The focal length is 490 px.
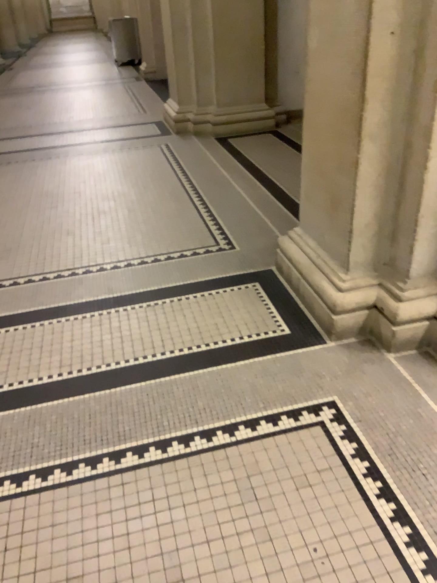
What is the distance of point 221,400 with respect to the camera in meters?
1.86

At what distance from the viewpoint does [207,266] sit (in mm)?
2799

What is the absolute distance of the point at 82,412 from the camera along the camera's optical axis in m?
1.85

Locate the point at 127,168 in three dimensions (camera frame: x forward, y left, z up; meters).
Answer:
(4.48, 0.83, 1.07)

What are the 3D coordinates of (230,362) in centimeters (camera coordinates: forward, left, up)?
(205, -5, -32)

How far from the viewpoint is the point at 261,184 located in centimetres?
392

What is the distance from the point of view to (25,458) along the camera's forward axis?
1.68 meters

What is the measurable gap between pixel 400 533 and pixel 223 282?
152cm

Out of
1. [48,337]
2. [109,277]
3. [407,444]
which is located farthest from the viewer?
[109,277]

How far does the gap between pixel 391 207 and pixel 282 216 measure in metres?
1.45

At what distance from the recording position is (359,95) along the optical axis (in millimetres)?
1784

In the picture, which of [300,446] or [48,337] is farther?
[48,337]

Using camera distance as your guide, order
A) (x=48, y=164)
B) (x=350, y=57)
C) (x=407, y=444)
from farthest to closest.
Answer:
(x=48, y=164)
(x=350, y=57)
(x=407, y=444)

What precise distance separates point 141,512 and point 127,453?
0.24 metres

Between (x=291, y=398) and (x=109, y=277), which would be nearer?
(x=291, y=398)

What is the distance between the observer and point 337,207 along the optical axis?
2100 millimetres

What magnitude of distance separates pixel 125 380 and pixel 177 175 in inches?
102

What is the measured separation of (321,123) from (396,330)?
0.92 meters

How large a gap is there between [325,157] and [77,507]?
5.32 ft

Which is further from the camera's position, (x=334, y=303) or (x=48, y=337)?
(x=48, y=337)

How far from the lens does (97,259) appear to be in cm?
296

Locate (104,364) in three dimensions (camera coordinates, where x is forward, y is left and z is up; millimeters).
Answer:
(2088, 482, -338)

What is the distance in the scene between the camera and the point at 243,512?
1450 mm
